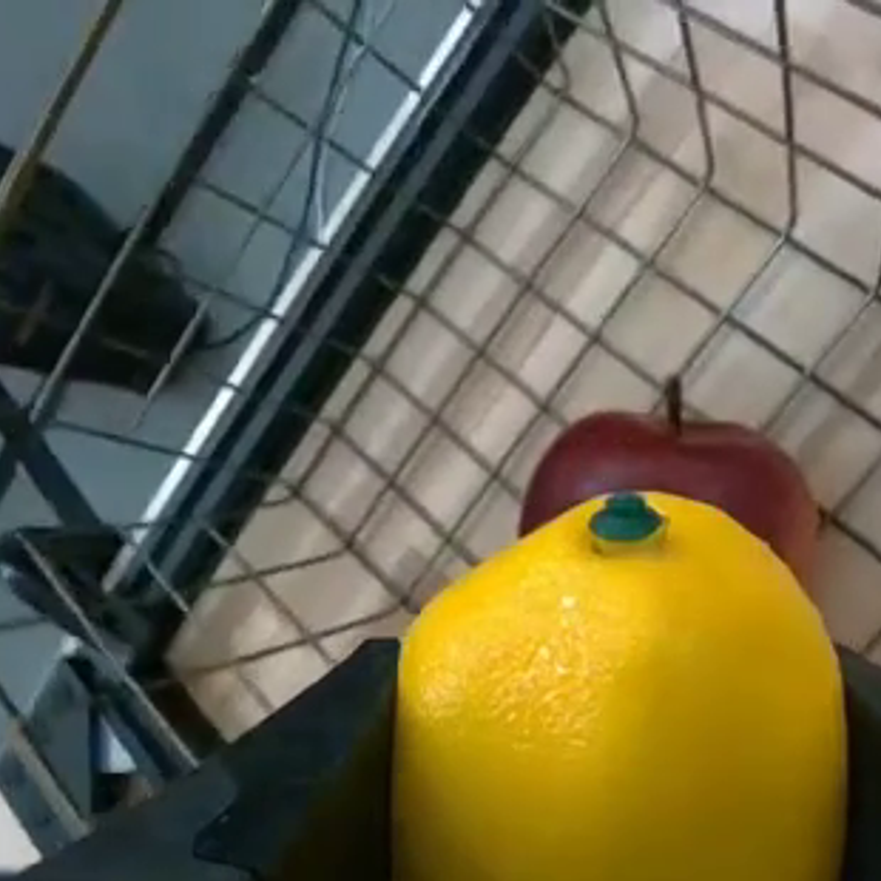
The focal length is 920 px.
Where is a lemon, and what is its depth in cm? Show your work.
Pixel: (620, 740)
Edge pixels: (396, 758), (842, 758)
Span in pixels = 842 - 396 = 446 px
Physical span: about 4.2 cm
Depth = focal length * physical span / span in pixels = 920 * 4.2 / 446 = 8.7 cm
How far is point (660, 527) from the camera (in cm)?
9.0
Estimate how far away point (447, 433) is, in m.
0.293
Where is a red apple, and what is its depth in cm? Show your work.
Pixel: (717, 464)
Edge pixels: (552, 446), (814, 500)
Span in pixels = sqrt((814 - 552)^2 + (500 - 446)^2) = 268 px
Physical span: about 6.0 cm
Depth = focal length * physical span / span in pixels = 920 * 6.0 / 268 = 20.6 cm
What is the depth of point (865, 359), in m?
0.240
